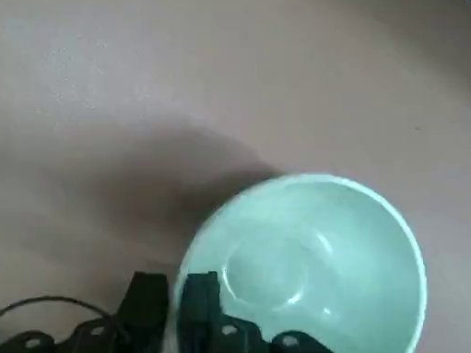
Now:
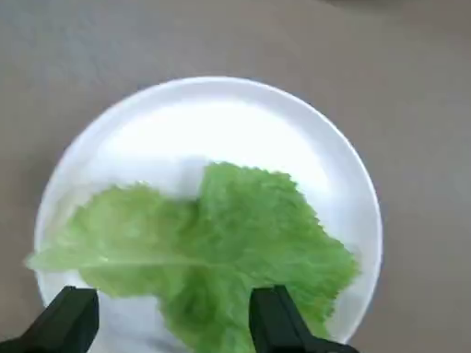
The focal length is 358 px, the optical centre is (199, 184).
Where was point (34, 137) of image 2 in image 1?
out of view
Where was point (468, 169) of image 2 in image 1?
out of view
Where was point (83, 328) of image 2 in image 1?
on the gripper
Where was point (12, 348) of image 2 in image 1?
on the gripper
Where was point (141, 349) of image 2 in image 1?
out of view
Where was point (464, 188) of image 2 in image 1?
out of view
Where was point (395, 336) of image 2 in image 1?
out of view
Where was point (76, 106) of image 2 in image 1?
out of view
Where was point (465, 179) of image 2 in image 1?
out of view
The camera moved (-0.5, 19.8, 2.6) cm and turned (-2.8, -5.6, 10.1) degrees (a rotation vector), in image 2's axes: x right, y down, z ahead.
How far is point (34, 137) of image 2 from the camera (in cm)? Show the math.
In image 1: out of view, so can't triangulate
Depth ≈ 19.2 cm
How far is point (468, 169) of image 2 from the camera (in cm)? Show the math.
In image 1: out of view, so can't triangulate
Depth ≈ 21.4 cm
